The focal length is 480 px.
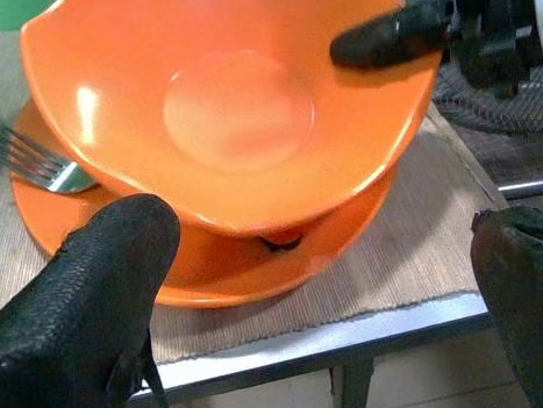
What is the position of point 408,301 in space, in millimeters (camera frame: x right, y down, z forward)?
(59, 42, 205)

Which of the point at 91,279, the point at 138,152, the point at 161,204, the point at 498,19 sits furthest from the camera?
the point at 138,152

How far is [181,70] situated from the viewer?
0.929 feet

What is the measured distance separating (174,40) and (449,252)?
0.638ft

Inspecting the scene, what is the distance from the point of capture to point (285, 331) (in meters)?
0.20

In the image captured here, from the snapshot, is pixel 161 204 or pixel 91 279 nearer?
pixel 91 279

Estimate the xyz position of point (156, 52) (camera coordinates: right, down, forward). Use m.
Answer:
(-0.067, -0.088, 0.273)

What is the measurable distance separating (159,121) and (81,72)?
47 millimetres

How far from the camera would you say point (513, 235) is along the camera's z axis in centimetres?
8.4

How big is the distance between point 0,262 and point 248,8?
0.20 meters

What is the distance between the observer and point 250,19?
287 mm

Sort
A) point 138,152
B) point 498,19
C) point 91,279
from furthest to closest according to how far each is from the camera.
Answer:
point 138,152 → point 498,19 → point 91,279

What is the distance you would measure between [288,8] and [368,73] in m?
0.07

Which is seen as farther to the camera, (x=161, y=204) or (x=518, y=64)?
(x=518, y=64)

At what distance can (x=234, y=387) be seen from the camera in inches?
7.85

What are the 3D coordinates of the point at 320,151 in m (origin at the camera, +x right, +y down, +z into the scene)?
(0.025, -0.027, 0.241)

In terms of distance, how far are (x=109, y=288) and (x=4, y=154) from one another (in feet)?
0.76

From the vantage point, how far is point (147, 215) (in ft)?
0.29

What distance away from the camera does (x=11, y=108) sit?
31.2cm

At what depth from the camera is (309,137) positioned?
25.4 centimetres

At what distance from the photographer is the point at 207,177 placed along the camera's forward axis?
0.23 meters

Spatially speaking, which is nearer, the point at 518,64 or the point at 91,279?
the point at 91,279

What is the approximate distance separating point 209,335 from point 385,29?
16.0 centimetres
